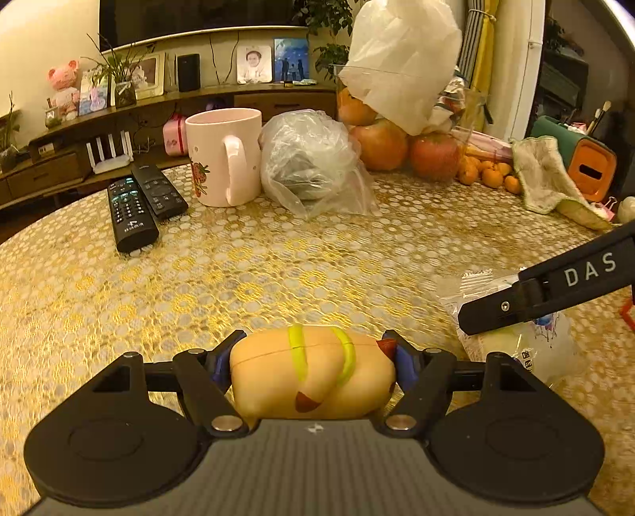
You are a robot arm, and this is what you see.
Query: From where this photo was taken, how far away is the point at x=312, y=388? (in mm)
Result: Approx. 99 mm
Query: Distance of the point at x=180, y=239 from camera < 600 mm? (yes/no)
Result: Yes
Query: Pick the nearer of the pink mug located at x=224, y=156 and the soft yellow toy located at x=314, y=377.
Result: The soft yellow toy
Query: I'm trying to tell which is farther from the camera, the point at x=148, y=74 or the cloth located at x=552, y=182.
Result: The point at x=148, y=74
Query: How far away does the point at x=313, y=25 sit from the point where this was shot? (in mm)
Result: Approx. 1154 mm
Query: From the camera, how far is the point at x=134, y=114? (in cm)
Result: Approx. 124.2 cm
